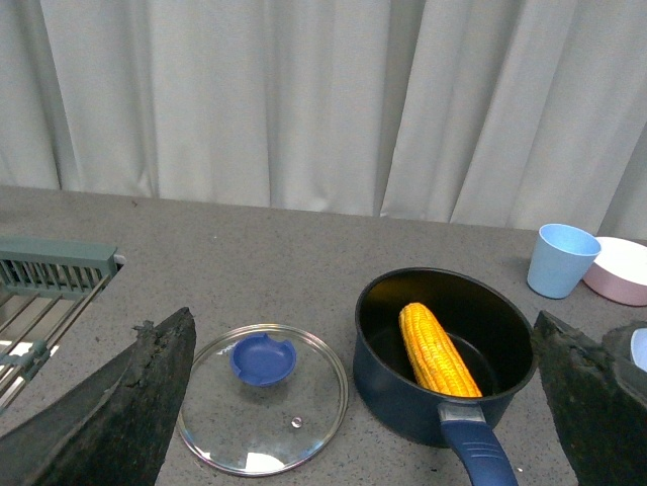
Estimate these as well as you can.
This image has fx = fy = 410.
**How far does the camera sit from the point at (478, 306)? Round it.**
Roughly 17 inches

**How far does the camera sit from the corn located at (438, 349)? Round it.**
Roughly 15 inches

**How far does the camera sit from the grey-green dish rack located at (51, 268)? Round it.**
Roughly 24 inches

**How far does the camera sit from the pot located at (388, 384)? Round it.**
Roughly 14 inches

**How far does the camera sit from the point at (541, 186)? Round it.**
Roughly 26 inches

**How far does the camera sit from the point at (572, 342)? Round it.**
Roughly 3 inches

